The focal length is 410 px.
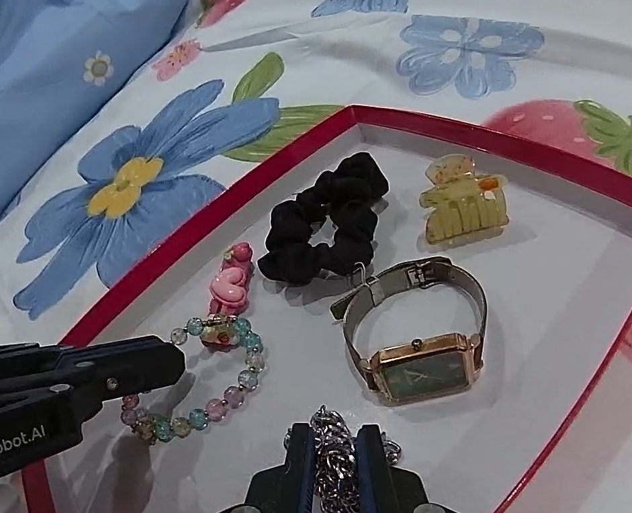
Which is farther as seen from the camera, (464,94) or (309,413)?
(464,94)

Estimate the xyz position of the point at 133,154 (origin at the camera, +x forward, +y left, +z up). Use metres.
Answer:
(0.376, 0.180, 0.108)

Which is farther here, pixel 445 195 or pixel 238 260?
pixel 238 260

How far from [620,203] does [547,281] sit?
56mm

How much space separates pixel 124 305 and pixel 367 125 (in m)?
0.190

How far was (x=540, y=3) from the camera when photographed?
0.867 feet

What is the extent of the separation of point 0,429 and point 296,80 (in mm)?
336

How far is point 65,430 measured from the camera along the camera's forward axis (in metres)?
0.095

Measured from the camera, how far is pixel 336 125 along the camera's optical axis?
0.268 metres

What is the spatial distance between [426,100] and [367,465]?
25.9 cm

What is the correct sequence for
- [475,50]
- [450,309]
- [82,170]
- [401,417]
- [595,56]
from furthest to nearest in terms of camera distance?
[82,170]
[475,50]
[595,56]
[450,309]
[401,417]

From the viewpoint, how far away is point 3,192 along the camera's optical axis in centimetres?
44.1

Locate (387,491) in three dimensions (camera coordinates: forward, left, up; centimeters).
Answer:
(8.1, -1.6, -5.2)

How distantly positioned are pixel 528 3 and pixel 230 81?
0.944 ft

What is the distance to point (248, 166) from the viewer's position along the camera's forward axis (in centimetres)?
28.0

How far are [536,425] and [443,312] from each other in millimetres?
60

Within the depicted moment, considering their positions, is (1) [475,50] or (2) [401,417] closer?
(2) [401,417]

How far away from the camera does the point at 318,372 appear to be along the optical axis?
16.0cm

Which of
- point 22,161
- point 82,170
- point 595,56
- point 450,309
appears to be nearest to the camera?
point 450,309

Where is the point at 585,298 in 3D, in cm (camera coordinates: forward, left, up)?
(13.9, -10.6, -1.2)

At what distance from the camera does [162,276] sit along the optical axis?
23.0cm

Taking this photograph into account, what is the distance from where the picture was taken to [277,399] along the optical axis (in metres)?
0.158

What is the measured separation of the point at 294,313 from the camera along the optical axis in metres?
0.186
